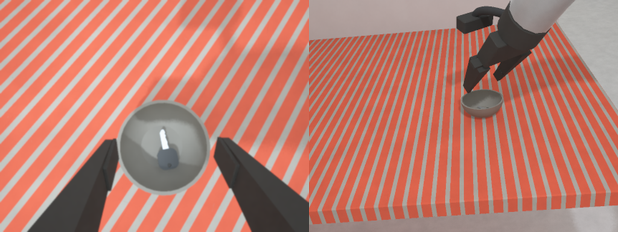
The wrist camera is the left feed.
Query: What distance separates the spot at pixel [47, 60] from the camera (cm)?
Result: 19.9 centimeters
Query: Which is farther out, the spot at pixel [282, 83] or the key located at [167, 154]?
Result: The spot at pixel [282, 83]
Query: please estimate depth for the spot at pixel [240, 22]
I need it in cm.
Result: 21.6 centimeters
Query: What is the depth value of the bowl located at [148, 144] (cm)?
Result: 17.5 centimeters
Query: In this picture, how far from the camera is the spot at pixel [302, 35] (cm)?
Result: 21.3 centimeters
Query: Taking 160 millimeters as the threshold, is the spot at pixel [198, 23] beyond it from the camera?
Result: Yes
